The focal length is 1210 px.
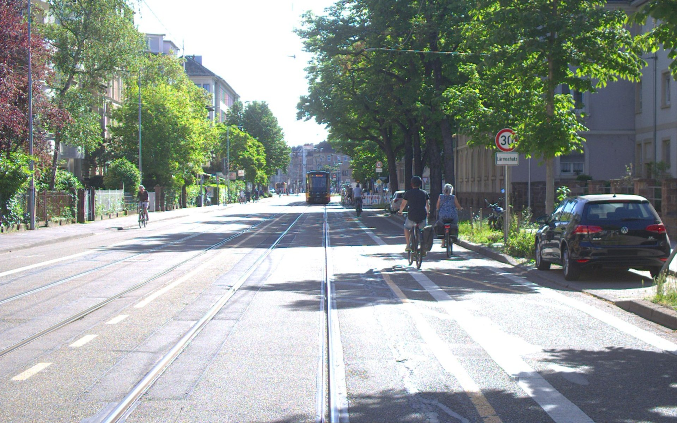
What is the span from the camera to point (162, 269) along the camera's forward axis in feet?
70.8

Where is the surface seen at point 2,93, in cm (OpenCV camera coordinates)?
(-1122, -380, 4065)

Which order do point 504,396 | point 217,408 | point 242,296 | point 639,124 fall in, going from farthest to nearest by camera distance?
point 639,124 → point 242,296 → point 504,396 → point 217,408

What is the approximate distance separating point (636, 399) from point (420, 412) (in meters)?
1.69

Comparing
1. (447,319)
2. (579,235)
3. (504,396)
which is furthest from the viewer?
(579,235)

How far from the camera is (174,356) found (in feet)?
35.4

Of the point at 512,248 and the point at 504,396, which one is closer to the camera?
the point at 504,396

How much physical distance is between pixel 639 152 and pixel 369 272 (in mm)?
40076

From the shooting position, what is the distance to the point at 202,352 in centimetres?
1094

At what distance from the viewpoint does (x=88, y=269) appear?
21514 mm

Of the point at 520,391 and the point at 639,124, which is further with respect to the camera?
the point at 639,124

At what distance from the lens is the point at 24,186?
4224 cm

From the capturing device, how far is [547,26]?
86.6 feet

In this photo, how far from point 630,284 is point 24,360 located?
11493mm

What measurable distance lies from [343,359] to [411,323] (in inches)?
118

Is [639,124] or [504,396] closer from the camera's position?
[504,396]

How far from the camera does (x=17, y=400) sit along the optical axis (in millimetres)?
8373

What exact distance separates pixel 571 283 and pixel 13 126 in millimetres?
30057

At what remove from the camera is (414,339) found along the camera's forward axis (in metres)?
11.9

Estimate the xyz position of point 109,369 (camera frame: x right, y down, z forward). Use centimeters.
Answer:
(-186, 132, 994)

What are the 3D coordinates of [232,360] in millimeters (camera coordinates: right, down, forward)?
(-891, 1304, 10363)

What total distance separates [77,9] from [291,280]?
44.9 meters

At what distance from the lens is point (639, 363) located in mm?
10508
